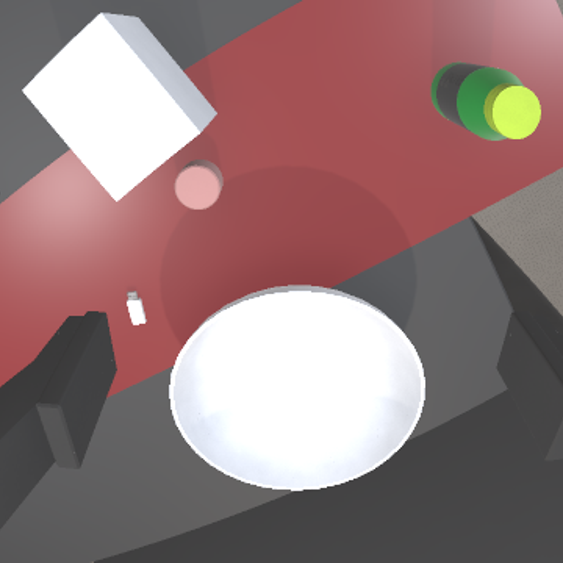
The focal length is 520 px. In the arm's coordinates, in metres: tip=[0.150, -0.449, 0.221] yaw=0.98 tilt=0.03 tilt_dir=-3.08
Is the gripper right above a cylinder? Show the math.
Cylinder: at (199, 185)
Where the gripper would land: (292, 134)
Gap right in the picture ≈ -0.065 m
Gap up in the picture ≈ -0.033 m
Picture right, in the arm's axes = (cos(yaw), sin(yaw)) = (cos(0.98), sin(0.98)) = (0.557, 0.830)
Picture up, in the arm's axes = (-sin(yaw), cos(yaw)) = (-0.830, 0.557)
Move = gap right × picture right + gap up × picture up = -0.065 × (0.557, 0.830) + (-0.033) × (-0.830, 0.557) = (-0.009, -0.072) m
Target = tip + move = (0.150, -0.449) + (-0.009, -0.072) = (0.141, -0.521) m
Length of the move = √((-0.009)² + (-0.072)²) = 0.073 m
Lined up (within 0.02 m)? 0.073 ≥ 0.02, so no
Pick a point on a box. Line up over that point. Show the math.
Box: at (119, 100)
Where the gripper would land: (292, 134)
Gap right in the picture ≈ -0.099 m
Gap up in the picture ≈ 0.035 m
Picture right, in the arm's axes = (cos(yaw), sin(yaw)) = (cos(0.98), sin(0.98)) = (0.557, 0.830)
Picture up, in the arm's axes = (-sin(yaw), cos(yaw)) = (-0.830, 0.557)
Move = gap right × picture right + gap up × picture up = -0.099 × (0.557, 0.830) + 0.035 × (-0.830, 0.557) = (-0.084, -0.063) m
Target = tip + move = (0.150, -0.449) + (-0.084, -0.063) = (0.066, -0.512) m
Length of the move = √((-0.084)² + (-0.063)²) = 0.105 m
Lined up already (within 0.02 m)? 0.105 ≥ 0.02, so no
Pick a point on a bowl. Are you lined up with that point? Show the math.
Bowl: at (297, 388)
Where the gripper would land: (292, 134)
Gap right in the picture ≈ 0.010 m
Gap up in the picture ≈ -0.220 m
Picture right, in the arm's axes = (cos(yaw), sin(yaw)) = (cos(0.98), sin(0.98)) = (0.557, 0.830)
Picture up, in the arm's axes = (-sin(yaw), cos(yaw)) = (-0.830, 0.557)
Move = gap right × picture right + gap up × picture up = 0.010 × (0.557, 0.830) + (-0.220) × (-0.830, 0.557) = (0.188, -0.114) m
Target = tip + move = (0.150, -0.449) + (0.188, -0.114) = (0.338, -0.563) m
Length of the move = √(0.188² + (-0.114)²) = 0.220 m
Lined up (within 0.02 m)? 0.220 ≥ 0.02, so no
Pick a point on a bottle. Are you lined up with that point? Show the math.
Bottle: at (485, 100)
Where the gripper would land: (292, 134)
Gap right in the picture ≈ 0.105 m
Gap up in the picture ≈ 0.041 m
Picture right, in the arm's axes = (cos(yaw), sin(yaw)) = (cos(0.98), sin(0.98)) = (0.557, 0.830)
Picture up, in the arm's axes = (-sin(yaw), cos(yaw)) = (-0.830, 0.557)
Move = gap right × picture right + gap up × picture up = 0.105 × (0.557, 0.830) + 0.041 × (-0.830, 0.557) = (0.024, 0.110) m
Target = tip + move = (0.150, -0.449) + (0.024, 0.110) = (0.174, -0.339) m
Length of the move = √(0.024² + 0.110²) = 0.113 m
Lined up (within 0.02 m)? 0.113 ≥ 0.02, so no
